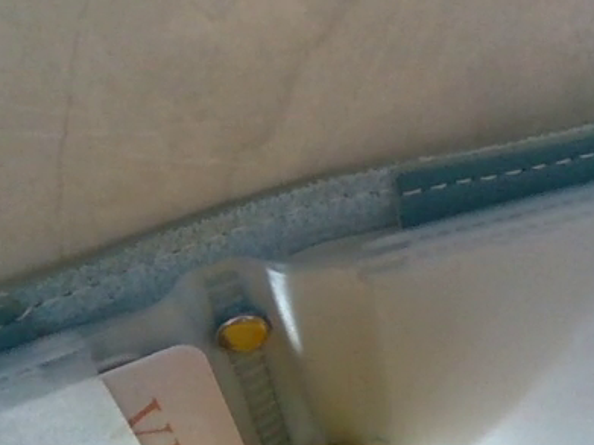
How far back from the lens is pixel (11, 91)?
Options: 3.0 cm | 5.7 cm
5.7 cm
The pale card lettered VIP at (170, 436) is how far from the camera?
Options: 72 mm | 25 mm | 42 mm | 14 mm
72 mm
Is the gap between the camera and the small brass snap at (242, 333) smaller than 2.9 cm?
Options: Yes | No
No
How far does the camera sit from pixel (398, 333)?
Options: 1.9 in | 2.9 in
2.9 in
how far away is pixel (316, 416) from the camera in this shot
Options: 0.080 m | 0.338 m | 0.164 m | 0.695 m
0.080 m
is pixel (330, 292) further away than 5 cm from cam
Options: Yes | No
Yes
